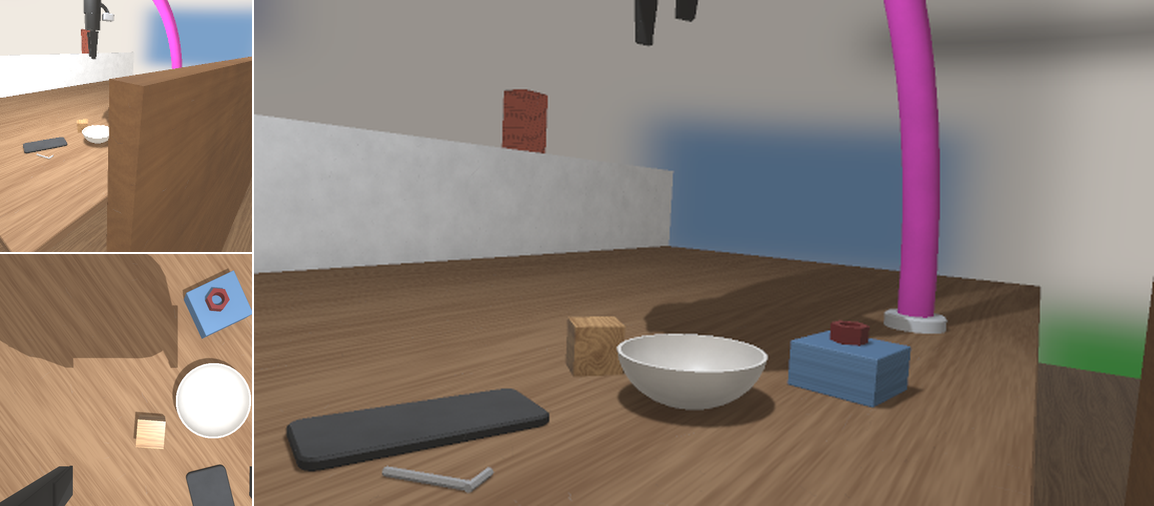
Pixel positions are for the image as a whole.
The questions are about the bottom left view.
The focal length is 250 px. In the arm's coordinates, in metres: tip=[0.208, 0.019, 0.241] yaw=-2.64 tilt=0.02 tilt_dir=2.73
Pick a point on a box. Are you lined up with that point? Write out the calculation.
Box: pixel (214, 318)
Spot straight below the gripper: (159, 402)
Gap right in the picture ~ 0.093 m
Gap up in the picture ~ 0.149 m
Picture right, in the arm's axes = (cos(yaw), sin(yaw)) = (cos(-2.64), sin(-2.64)) = (-0.877, -0.481)
Picture up, in the arm's axes = (-sin(yaw), cos(yaw)) = (0.481, -0.877)
Move = gap right * picture right + gap up * picture up = 0.093 * (-0.877, -0.481) + 0.149 * (0.481, -0.877) = (-0.010, -0.175) m
Target = tip + move = (0.208, 0.019) + (-0.010, -0.175) = (0.198, -0.156) m
Length of the move = sqrt((-0.010)**2 + (-0.175)**2) = 0.175 m
Lined up (within 0.02 m)? 0.175 >= 0.02, so no
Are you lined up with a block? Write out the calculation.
Block: pixel (150, 432)
Spot straight below the gripper: (159, 402)
Gap right in the picture ~ -0.014 m
Gap up in the picture ~ -0.044 m
Picture right, in the arm's axes = (cos(yaw), sin(yaw)) = (cos(-2.64), sin(-2.64)) = (-0.877, -0.481)
Picture up, in the arm's axes = (-sin(yaw), cos(yaw)) = (0.481, -0.877)
Move = gap right * picture right + gap up * picture up = -0.014 * (-0.877, -0.481) + (-0.044) * (0.481, -0.877) = (-0.009, 0.045) m
Target = tip + move = (0.208, 0.019) + (-0.009, 0.045) = (0.199, 0.064) m
Length of the move = sqrt((-0.009)**2 + 0.045**2) = 0.046 m
Lined up (within 0.02 m)? 0.046 >= 0.02, so no
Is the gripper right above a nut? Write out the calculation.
Nut: pixel (219, 293)
Spot straight below the gripper: (159, 402)
Gap right in the picture ~ 0.098 m
Gap up in the picture ~ 0.186 m
Picture right, in the arm's axes = (cos(yaw), sin(yaw)) = (cos(-2.64), sin(-2.64)) = (-0.877, -0.481)
Picture up, in the arm's axes = (-sin(yaw), cos(yaw)) = (0.481, -0.877)
Move = gap right * picture right + gap up * picture up = 0.098 * (-0.877, -0.481) + 0.186 * (0.481, -0.877) = (0.004, -0.210) m
Target = tip + move = (0.208, 0.019) + (0.004, -0.210) = (0.212, -0.191) m
Length of the move = sqrt(0.004**2 + (-0.210)**2) = 0.210 m
Lined up (within 0.02 m)? 0.210 >= 0.02, so no
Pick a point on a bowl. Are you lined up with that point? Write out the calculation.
Bowl: pixel (213, 400)
Spot straight below the gripper: (159, 402)
Gap right in the picture ~ 0.102 m
Gap up in the picture ~ 0.005 m
Picture right, in the arm's axes = (cos(yaw), sin(yaw)) = (cos(-2.64), sin(-2.64)) = (-0.877, -0.481)
Picture up, in the arm's axes = (-sin(yaw), cos(yaw)) = (0.481, -0.877)
Move = gap right * picture right + gap up * picture up = 0.102 * (-0.877, -0.481) + 0.005 * (0.481, -0.877) = (-0.087, -0.053) m
Target = tip + move = (0.208, 0.019) + (-0.087, -0.053) = (0.121, -0.034) m
Length of the move = sqrt((-0.087)**2 + (-0.053)**2) = 0.102 m
Lined up (within 0.02 m)? 0.102 >= 0.02, so no
